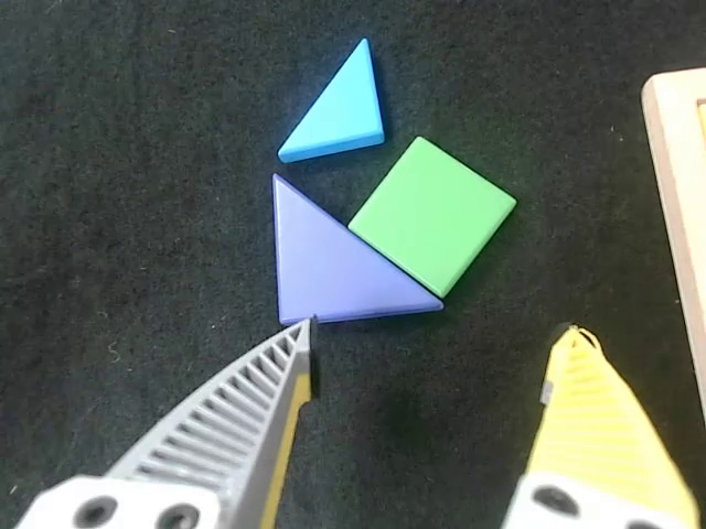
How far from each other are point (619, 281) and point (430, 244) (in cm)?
5.2

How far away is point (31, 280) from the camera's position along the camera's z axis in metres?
0.169

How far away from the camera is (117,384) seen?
15.6 centimetres

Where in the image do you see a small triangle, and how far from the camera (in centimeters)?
[340, 110], 15.5 centimeters

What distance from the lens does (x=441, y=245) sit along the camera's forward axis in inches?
5.43

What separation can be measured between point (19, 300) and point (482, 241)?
0.151m

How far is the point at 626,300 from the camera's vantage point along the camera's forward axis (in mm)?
137

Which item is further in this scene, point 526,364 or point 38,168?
point 38,168

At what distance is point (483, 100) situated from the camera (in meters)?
0.156

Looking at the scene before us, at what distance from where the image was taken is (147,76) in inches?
7.11

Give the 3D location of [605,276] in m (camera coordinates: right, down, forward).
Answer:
(0.073, 0.005, 0.139)

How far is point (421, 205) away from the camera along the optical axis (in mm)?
142

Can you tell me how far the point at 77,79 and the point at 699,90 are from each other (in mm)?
204

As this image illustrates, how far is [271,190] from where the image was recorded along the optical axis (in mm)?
162

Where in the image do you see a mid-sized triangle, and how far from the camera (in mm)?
(331, 266), 142 mm

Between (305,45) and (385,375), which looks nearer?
(385,375)

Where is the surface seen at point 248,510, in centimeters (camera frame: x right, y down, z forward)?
(-1.4, 3.8, 7.6)

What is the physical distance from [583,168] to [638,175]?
0.048ft

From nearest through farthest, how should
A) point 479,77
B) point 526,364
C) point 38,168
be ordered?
point 526,364, point 479,77, point 38,168
